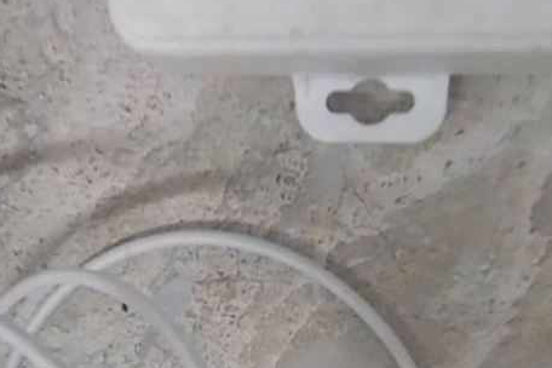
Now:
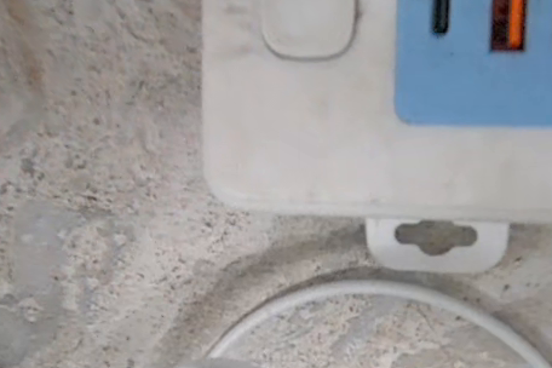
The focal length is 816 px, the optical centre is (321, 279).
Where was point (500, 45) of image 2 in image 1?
out of view
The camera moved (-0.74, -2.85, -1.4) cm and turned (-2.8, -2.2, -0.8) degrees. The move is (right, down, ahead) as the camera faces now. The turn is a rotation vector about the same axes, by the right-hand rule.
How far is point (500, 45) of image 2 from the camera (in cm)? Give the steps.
In image 1: out of view, so can't triangulate
Estimated depth ≈ 12.9 cm
